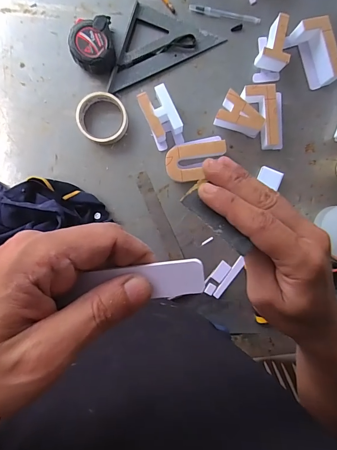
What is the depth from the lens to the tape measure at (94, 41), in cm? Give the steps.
Edge pixels: (96, 15), (96, 75)
Actual size across the view ≈ 10.9 cm
Size in the image = 75 − 15 = 60 px
Focal length ≈ 310 px
Distance = focal length × actual size / size in the image = 310 × 10.9 / 60 = 56.3 cm
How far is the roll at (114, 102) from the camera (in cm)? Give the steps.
Edge pixels: (75, 118), (128, 118)
Actual size across the view ≈ 9.9 cm
Size in the image = 128 − 75 = 53 px
Distance = focal length × actual size / size in the image = 310 × 9.9 / 53 = 57.9 cm
